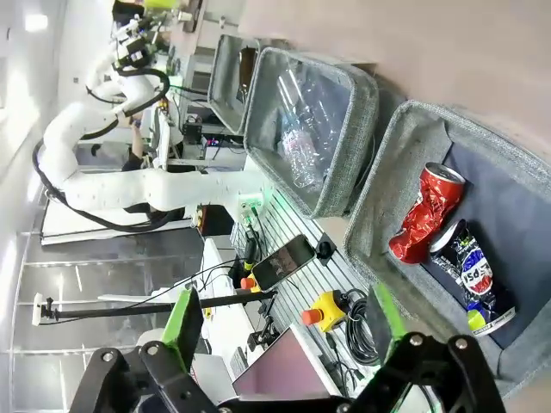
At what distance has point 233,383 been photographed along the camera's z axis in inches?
43.03

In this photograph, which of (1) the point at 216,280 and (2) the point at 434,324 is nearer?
(2) the point at 434,324

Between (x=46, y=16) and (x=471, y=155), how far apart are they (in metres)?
4.89

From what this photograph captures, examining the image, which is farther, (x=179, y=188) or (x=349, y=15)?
(x=179, y=188)

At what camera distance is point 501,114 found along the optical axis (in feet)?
0.89

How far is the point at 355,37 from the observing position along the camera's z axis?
461 millimetres

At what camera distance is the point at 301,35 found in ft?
1.96

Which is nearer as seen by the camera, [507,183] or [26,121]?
[507,183]

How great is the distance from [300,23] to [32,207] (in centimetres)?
424.0

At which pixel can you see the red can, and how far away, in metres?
(428, 212), 0.334 metres

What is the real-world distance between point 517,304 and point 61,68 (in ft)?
18.24

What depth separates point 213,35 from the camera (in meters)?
2.11

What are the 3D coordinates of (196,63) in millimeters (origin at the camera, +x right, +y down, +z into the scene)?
(-609, -1152, 2155)

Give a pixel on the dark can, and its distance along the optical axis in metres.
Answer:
(473, 277), 0.267 metres

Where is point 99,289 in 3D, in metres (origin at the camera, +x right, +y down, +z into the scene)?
(-2.032, 0.882, 3.117)

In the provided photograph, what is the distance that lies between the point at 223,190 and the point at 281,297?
39.5 cm

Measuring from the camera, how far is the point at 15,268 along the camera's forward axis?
2.65 m

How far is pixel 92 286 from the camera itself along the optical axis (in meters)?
3.10

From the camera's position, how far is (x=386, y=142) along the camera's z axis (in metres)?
0.33
